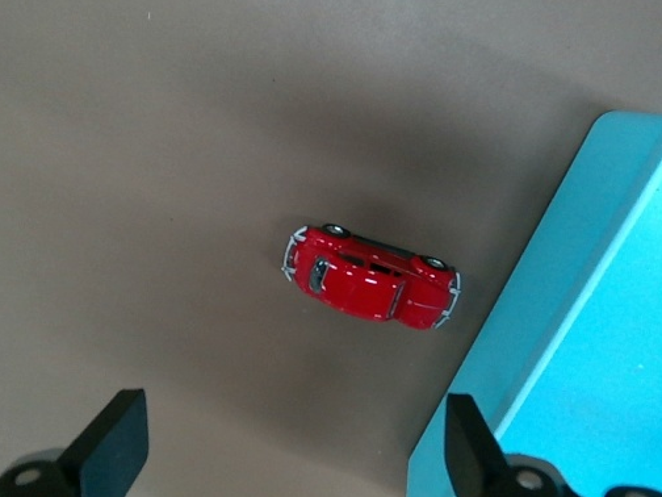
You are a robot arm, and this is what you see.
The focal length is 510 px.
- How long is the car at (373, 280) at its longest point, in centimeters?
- About 11.5 cm.
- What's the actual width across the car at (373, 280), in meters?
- 0.050 m, roughly.
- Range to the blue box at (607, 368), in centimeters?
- 35.3 cm, roughly.
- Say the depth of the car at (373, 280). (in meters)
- 0.303 m, roughly.
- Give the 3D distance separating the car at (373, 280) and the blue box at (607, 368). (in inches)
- Roughly 7.4 in in a straight line.
